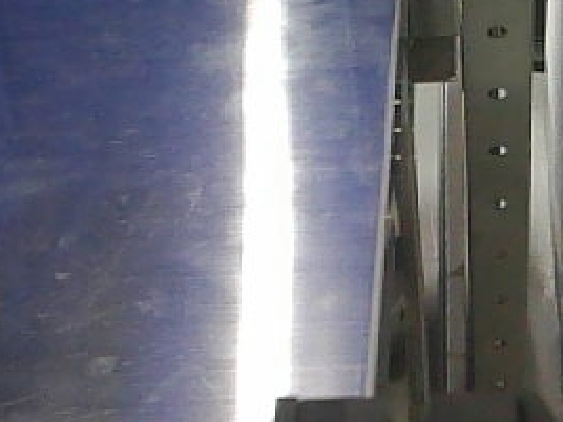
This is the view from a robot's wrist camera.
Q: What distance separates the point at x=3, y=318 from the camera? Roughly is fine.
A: 13 inches.
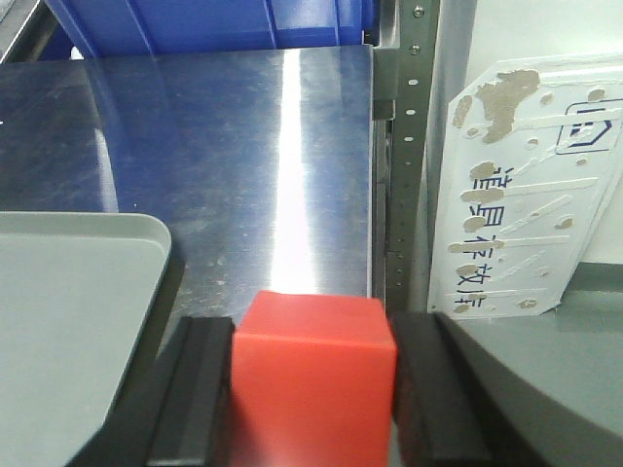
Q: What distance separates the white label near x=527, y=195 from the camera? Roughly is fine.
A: 34 inches.
